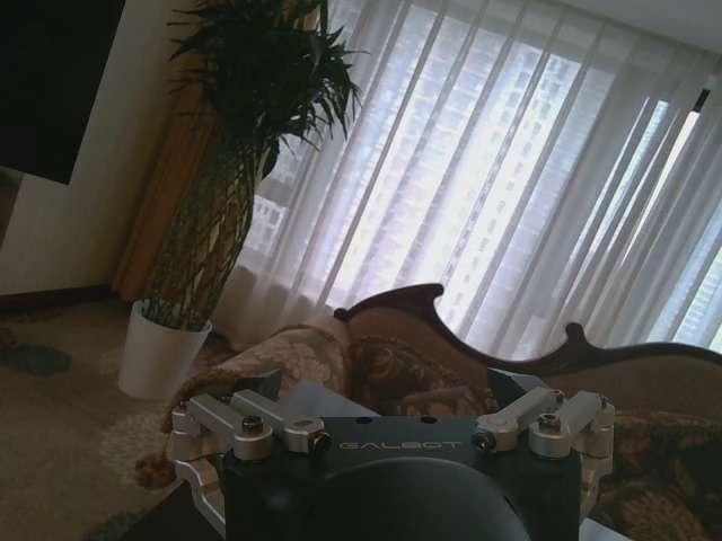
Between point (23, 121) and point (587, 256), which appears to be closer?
point (23, 121)

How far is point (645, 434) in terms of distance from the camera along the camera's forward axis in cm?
144.6

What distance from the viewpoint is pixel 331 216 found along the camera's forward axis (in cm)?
245.6

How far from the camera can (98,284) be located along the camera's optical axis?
8.168 ft

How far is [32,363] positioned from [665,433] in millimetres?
2318

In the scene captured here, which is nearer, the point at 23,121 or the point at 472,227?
the point at 23,121

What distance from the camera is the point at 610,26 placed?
7.017 ft

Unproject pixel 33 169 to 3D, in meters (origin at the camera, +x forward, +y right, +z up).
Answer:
(1.638, -1.229, 0.394)

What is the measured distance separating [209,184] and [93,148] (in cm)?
70.2

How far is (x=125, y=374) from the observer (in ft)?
5.917

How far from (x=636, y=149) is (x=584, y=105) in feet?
1.097

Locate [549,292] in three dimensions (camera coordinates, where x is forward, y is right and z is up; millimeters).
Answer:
(2285, 960, -87)

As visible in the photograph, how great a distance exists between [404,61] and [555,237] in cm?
121.1

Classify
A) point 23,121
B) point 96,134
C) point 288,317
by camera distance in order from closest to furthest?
point 23,121 < point 96,134 < point 288,317

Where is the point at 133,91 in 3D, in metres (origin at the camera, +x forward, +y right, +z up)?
(2.137, -1.115, 0.892)

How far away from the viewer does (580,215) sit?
2240 mm

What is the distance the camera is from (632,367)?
1.658 m

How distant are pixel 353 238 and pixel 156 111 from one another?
1239 mm

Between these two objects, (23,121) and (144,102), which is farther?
(144,102)

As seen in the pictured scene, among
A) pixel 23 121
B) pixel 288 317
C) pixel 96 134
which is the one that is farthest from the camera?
pixel 288 317

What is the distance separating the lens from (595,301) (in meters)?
2.255

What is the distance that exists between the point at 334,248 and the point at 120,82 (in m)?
1.291

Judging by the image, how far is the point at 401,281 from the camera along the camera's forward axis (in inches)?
93.92
